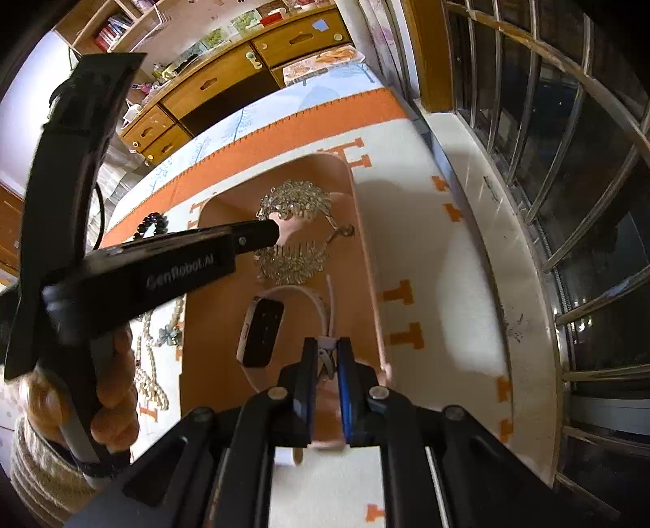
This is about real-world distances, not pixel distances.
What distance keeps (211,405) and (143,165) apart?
151.5cm

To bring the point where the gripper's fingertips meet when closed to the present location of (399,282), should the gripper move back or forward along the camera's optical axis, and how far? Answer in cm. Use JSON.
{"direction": "forward", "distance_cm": 2.6}

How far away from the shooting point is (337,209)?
7.22 inches

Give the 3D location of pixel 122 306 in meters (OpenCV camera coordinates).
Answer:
(-0.061, 0.008, 0.056)

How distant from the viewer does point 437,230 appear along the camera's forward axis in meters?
0.156

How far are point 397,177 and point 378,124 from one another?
0.079 metres

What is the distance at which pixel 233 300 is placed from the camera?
0.616ft

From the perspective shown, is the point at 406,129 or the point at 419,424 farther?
the point at 406,129

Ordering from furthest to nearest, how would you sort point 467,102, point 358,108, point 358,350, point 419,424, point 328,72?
point 467,102, point 328,72, point 358,108, point 358,350, point 419,424

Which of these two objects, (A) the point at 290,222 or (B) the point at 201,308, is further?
(A) the point at 290,222

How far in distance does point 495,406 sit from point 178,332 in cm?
26.7

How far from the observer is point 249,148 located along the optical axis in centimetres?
27.4

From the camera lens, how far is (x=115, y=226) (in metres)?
0.407

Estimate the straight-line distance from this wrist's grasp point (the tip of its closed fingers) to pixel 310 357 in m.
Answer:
0.028

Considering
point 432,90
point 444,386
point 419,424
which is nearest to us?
point 419,424

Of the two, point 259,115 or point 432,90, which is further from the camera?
point 432,90

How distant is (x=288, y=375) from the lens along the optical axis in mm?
93

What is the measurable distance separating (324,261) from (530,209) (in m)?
0.516

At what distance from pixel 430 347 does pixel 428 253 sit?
0.061 metres

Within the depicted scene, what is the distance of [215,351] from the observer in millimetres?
166

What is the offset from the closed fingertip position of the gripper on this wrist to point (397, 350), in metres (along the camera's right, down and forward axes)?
(0.042, 0.006, 0.012)

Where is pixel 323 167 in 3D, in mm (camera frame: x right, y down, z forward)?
(-2, -80, 165)

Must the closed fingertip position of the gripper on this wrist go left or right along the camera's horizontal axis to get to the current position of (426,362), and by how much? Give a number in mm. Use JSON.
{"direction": "right", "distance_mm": 59}

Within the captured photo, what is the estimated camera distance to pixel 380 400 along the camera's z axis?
0.245 feet

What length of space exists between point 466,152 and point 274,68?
0.774 m

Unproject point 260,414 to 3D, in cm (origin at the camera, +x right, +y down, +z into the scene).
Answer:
(-2.1, 4.3, 6.9)

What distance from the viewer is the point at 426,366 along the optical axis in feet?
0.433
